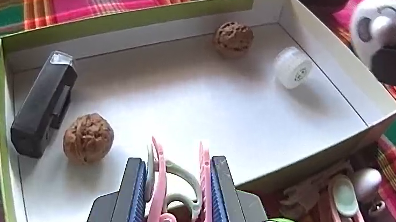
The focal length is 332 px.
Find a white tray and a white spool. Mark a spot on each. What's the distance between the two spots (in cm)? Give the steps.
White tray: pixel (184, 102), depth ≈ 22.2 cm
White spool: pixel (294, 68), depth ≈ 22.3 cm
Difference in the image plane ≈ 8.1 cm
Depth difference = 22.3 − 22.2 = 0.1 cm
Total distance = √(difference in the image plane² + depth difference²) = √(8.1² + 0.1²) = 8.1 cm
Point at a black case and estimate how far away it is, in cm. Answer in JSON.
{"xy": [44, 104], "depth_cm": 17.7}
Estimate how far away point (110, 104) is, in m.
0.216
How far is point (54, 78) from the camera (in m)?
0.191
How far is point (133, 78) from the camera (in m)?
0.234
